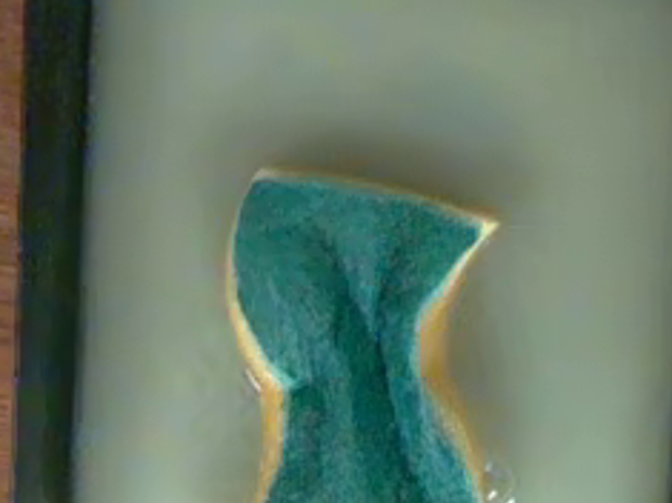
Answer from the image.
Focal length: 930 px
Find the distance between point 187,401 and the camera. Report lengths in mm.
279 mm or so.
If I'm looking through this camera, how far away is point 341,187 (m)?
About 0.251 m.
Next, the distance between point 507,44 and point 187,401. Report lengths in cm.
About 13.7 cm apart.
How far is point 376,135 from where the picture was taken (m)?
0.274 m.
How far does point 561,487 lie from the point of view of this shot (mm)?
It's 270 mm away.
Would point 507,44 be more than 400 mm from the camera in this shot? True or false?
false
